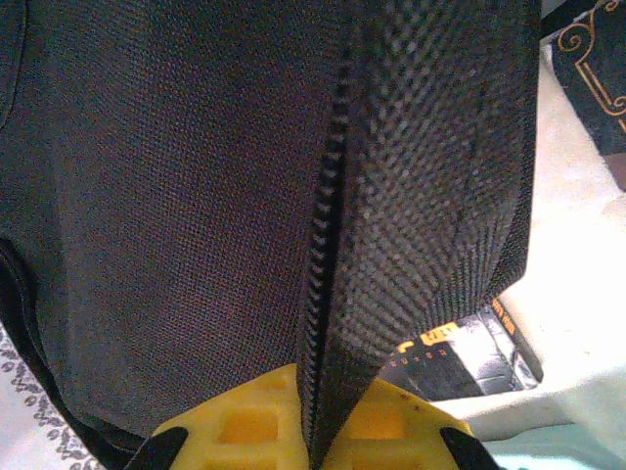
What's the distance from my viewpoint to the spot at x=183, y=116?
116 mm
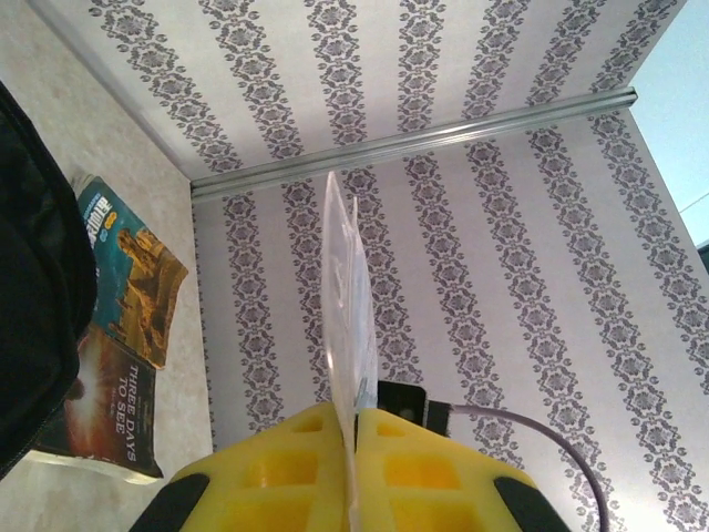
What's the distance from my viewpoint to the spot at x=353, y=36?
658 mm
